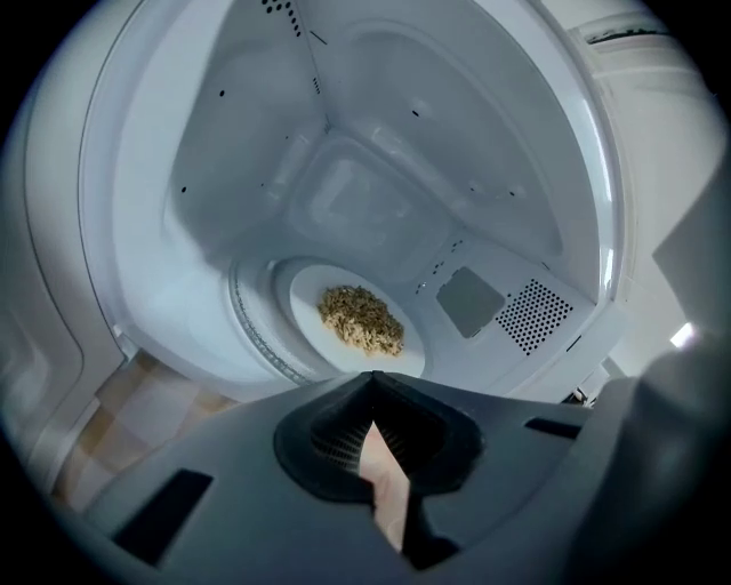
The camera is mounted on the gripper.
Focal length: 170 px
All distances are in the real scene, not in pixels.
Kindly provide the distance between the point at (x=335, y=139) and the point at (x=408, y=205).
15.6 centimeters

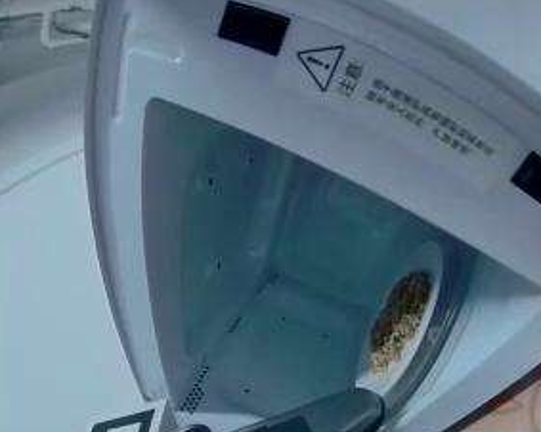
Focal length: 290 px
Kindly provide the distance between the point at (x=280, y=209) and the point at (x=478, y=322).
30.6 centimeters

